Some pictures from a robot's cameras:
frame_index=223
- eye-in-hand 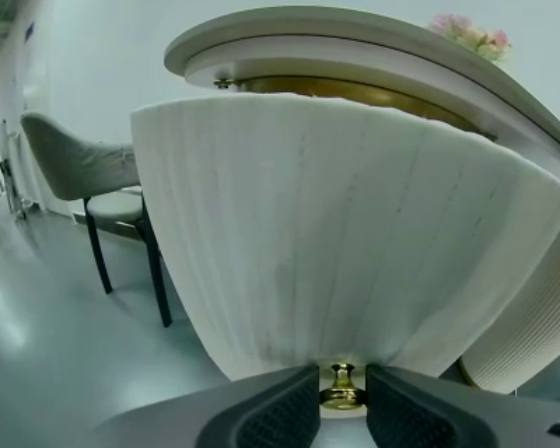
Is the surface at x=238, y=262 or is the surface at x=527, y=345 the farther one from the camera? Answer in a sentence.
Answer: The surface at x=527, y=345 is deeper.
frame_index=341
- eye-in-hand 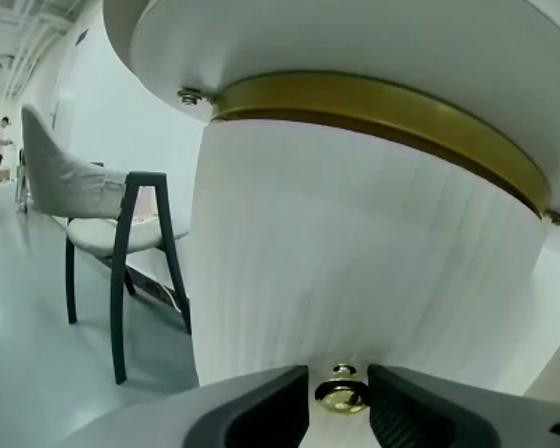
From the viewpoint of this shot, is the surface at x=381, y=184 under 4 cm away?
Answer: Nope.
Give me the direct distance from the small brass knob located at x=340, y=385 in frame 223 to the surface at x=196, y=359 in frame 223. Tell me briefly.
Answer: 78.0 cm or so.
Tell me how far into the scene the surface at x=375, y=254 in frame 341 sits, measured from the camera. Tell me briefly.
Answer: About 8.2 cm from the camera.
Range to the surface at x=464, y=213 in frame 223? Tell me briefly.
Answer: Depth: 5.2 cm.
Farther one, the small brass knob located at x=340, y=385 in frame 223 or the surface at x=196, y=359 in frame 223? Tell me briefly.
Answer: Farther: the surface at x=196, y=359 in frame 223
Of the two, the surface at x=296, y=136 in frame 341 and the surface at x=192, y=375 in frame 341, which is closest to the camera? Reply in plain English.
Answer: The surface at x=296, y=136 in frame 341, by the look of it.
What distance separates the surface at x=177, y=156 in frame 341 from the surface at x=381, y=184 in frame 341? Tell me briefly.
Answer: Best guess: 95.7 cm.
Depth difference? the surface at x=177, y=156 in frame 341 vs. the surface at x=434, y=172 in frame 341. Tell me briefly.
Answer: About 80.3 cm further away.
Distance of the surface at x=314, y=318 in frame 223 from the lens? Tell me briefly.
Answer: Approximately 8.8 cm.
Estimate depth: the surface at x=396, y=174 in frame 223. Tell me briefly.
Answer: Depth: 5.7 cm.
